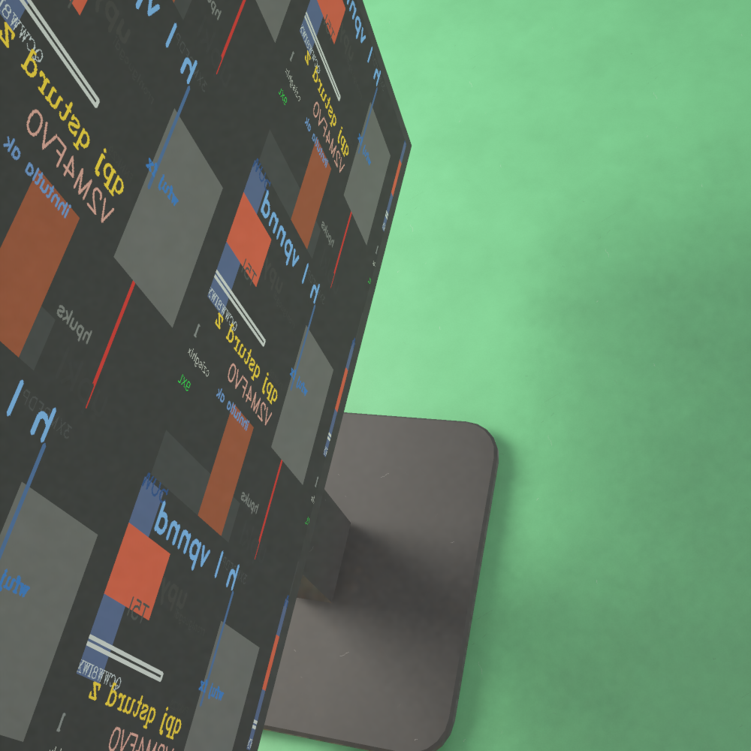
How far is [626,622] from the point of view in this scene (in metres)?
0.573

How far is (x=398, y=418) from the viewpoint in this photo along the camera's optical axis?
673 millimetres

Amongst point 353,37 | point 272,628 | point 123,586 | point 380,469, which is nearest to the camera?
point 123,586

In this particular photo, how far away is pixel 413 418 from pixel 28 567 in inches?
14.82

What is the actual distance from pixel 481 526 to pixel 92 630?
31.1cm

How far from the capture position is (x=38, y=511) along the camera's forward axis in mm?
327

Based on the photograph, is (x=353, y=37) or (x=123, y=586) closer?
(x=123, y=586)

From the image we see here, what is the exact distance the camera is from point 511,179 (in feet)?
2.512

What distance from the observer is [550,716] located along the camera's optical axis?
0.559 meters

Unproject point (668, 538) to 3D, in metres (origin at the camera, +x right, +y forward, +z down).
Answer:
(0.180, 0.591, 0.100)

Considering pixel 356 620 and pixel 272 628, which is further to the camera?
pixel 356 620

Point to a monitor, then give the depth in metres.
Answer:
(214,391), 0.437 metres

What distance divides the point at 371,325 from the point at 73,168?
1.352 ft

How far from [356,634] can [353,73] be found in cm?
34.4

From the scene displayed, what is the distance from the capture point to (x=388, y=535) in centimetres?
63.1

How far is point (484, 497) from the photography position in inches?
24.65

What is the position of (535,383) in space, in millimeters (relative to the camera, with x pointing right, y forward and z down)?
(111, 669, 5)

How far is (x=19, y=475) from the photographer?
31.6 centimetres
